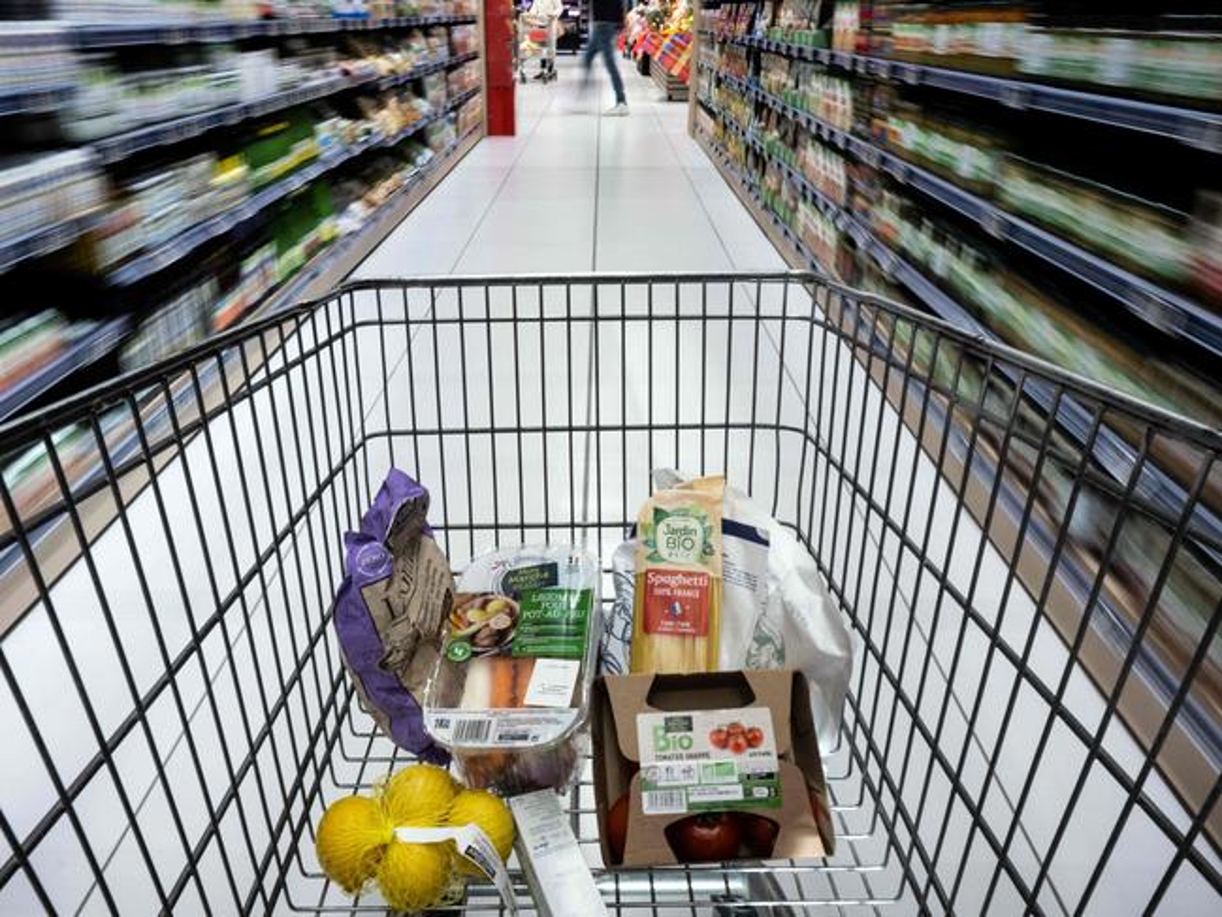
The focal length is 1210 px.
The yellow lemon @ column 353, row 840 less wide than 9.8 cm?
Yes.
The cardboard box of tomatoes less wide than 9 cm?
No.
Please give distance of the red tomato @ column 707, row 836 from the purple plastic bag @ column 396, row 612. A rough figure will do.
34 cm.
